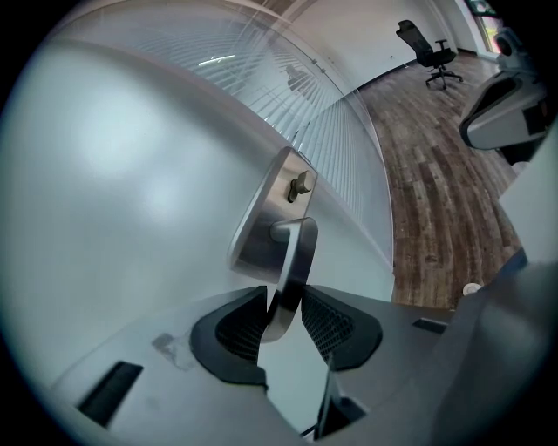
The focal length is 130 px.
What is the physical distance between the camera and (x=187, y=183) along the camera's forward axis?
14.8 centimetres

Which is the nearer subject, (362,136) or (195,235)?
(195,235)

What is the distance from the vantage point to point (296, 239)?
0.10m

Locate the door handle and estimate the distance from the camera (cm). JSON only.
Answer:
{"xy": [295, 258], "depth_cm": 9.3}

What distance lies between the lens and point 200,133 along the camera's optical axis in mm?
159

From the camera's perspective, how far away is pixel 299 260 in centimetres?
9.4

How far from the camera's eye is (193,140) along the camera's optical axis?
0.15 metres

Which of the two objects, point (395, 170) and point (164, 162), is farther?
point (395, 170)

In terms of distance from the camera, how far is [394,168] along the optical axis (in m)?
0.99

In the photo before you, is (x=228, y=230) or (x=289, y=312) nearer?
(x=289, y=312)

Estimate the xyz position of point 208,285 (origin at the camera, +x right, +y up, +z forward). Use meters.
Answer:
(-0.094, -0.083, 0.148)

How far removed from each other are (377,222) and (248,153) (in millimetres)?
656

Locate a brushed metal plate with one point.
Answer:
[270,213]

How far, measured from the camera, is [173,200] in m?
0.14

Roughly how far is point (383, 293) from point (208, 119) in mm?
933

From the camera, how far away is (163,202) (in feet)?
0.42

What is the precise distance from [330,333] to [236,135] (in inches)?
10.73

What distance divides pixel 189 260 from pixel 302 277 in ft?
0.45

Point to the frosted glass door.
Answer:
[131, 174]

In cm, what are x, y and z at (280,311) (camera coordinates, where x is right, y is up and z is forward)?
(-0.1, -6.6, 8.5)
